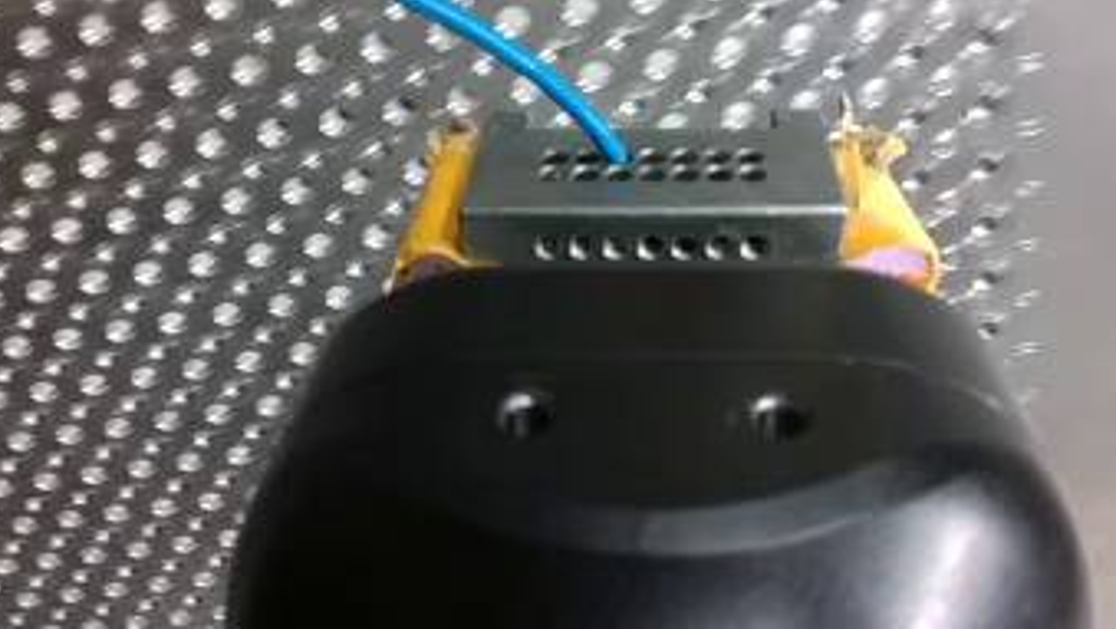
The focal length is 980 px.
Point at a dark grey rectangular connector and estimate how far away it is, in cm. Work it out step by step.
Pixel: (722, 195)
Endpoints: (469, 187), (841, 187)
Size in the image = 841 − 469 = 372 px
Real size ≈ 4.7 cm
Distance = focal length × real size / size in the image = 980 × 4.7 / 372 = 12.4 cm
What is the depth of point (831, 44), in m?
0.283
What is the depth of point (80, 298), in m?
0.339
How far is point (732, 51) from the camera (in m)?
0.287
